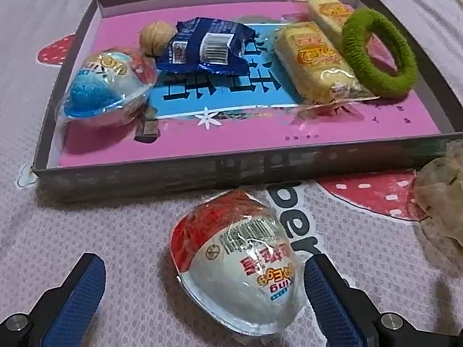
With pixel x increasing to the right, is the blue egg at (x=105, y=81)'s x-coordinate minus the image centre's x negative or positive? negative
Suppose the blue egg at (x=105, y=81) were placed in the red-and-white wrapped toy egg at (x=238, y=272)'s spot. Would it appear smaller in the camera image than it does now? no
Measuring horizontal pixel position from the image's left edge, is the red-and-white wrapped toy egg at (x=238, y=272) nearer to that edge than the blue egg at (x=105, y=81)? no
